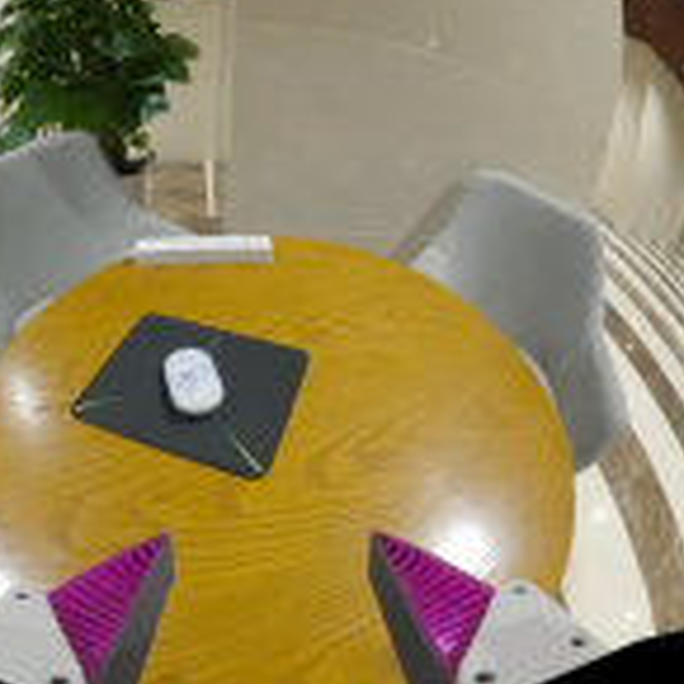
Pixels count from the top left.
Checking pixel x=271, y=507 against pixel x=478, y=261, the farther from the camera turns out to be pixel x=478, y=261.
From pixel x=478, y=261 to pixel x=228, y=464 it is 103.4 centimeters.
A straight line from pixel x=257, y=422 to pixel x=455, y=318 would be 39.1 centimeters long.
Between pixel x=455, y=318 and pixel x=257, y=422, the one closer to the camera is pixel x=257, y=422.
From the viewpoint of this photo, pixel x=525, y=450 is 49.0 centimeters away.
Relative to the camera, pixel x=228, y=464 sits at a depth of 39.5 centimeters.
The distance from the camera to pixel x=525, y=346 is 123.1 centimeters.
